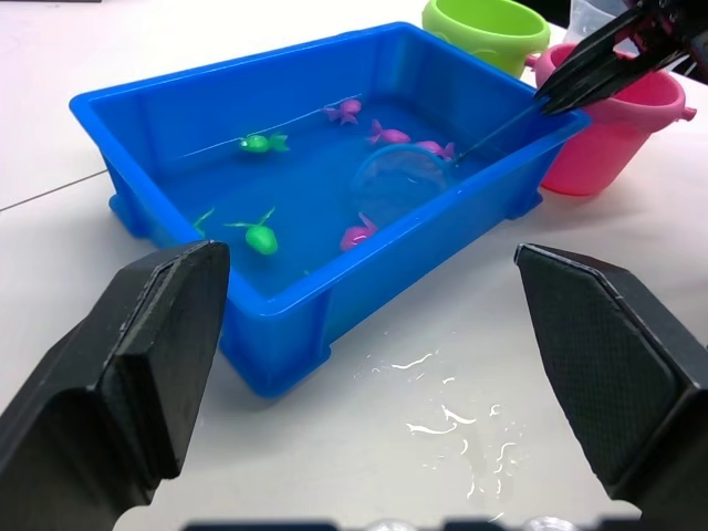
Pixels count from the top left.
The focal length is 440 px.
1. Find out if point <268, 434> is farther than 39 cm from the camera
no
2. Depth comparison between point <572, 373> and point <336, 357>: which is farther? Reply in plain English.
Point <336, 357> is more distant.
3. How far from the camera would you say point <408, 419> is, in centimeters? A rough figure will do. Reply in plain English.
Roughly 23 cm.
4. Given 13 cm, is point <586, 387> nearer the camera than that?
yes
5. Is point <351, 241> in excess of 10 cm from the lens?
yes
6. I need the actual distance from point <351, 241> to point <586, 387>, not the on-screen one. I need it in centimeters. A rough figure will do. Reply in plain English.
Roughly 22 cm.
